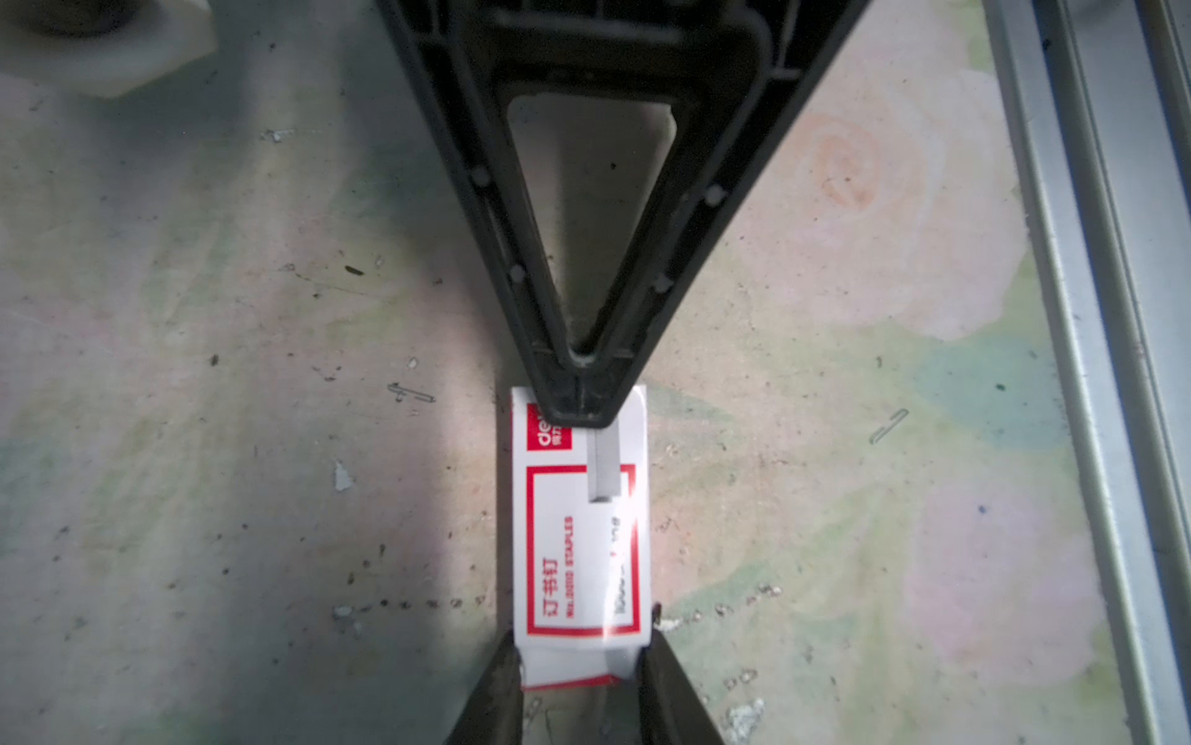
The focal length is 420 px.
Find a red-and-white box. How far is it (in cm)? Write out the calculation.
Location: (580, 539)
Opposite edges: (513, 538), (649, 535)
Size in pixels = √((649 − 513)² + (538 − 535)²) = 136 px
True size ≈ 2.9 cm
Depth = focal length × true size ÷ size in pixels = 420 × 2.9 ÷ 136 = 9.0 cm
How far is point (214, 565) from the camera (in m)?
0.101
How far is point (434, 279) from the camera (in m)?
0.110
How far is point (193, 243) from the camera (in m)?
0.112
